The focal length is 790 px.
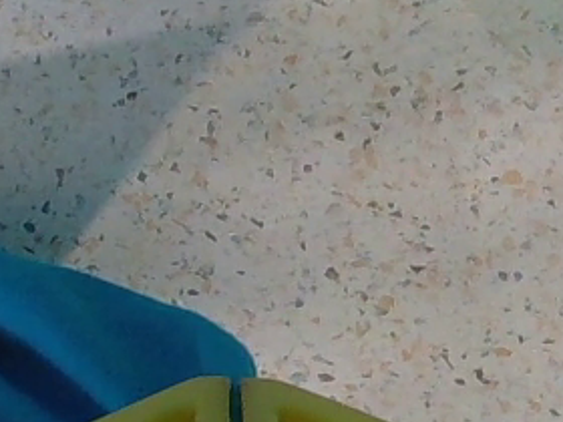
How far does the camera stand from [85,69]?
0.193 metres

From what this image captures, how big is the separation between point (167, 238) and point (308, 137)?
0.139 feet

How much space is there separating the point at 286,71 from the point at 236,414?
11.7 centimetres

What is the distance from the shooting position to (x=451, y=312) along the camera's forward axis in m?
0.186

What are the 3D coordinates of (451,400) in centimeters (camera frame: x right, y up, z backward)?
(3.8, -4.3, -18.7)

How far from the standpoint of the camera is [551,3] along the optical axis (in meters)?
0.176

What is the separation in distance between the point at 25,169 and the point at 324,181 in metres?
0.077

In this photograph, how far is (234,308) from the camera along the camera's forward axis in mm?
193

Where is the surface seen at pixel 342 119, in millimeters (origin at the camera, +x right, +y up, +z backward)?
(14, 22, -185)

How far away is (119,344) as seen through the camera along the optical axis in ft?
0.549

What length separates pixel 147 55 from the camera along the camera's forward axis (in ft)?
0.625

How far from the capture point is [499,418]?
7.33 inches

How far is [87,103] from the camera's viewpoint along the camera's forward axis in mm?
194

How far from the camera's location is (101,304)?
172 mm

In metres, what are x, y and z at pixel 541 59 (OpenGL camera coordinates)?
(0.058, 0.034, -0.178)

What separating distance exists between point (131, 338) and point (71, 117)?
0.061m

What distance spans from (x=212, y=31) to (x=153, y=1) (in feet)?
0.055

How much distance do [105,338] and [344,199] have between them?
6.3cm
